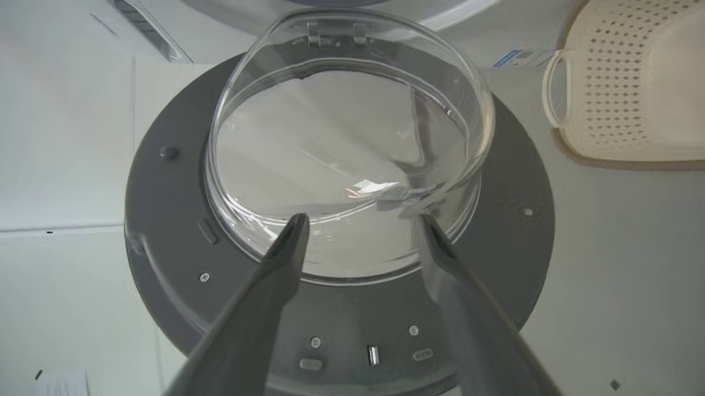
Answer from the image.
* **depth of pixel (619, 202):** 44.6 cm.
